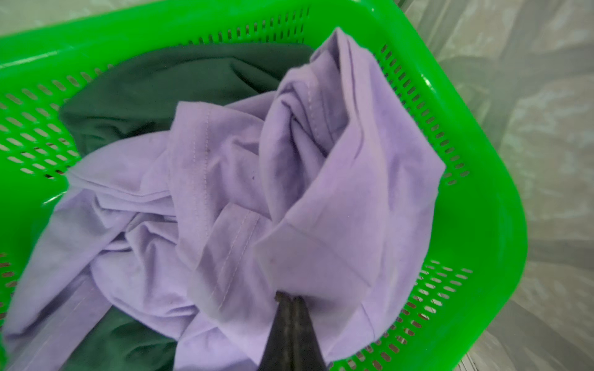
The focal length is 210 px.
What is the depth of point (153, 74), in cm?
13.0
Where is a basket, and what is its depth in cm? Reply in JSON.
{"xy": [54, 58], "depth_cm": 11.3}
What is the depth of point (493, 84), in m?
0.168
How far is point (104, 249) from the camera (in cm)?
13.0
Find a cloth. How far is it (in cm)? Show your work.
Location: (124, 106)
Edges: (65, 125), (283, 44)
Size in pixels = √((283 - 65)² + (125 - 44)²) = 233 px
Actual size ≈ 15.2 cm
Distance from the camera = focal length × actual size / size in pixels = 210 × 15.2 / 233 = 13.7 cm
